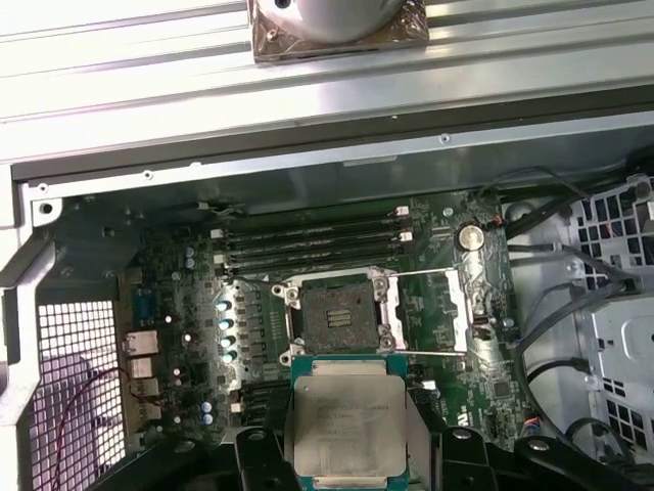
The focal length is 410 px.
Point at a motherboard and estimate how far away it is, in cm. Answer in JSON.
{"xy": [237, 294], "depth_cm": 33.0}
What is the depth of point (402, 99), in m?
0.361
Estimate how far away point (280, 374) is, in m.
0.324
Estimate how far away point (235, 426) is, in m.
0.309
